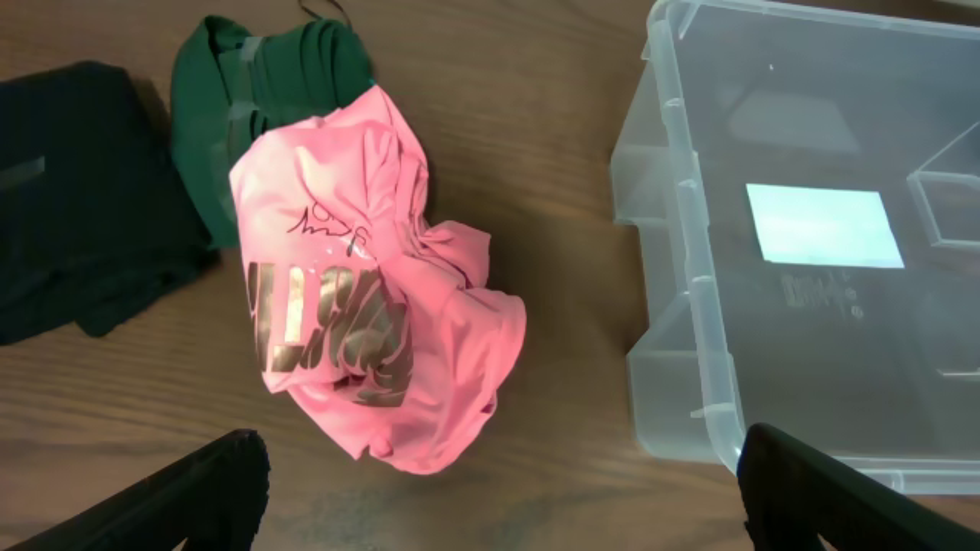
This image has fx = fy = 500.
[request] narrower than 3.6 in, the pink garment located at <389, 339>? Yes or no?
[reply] No.
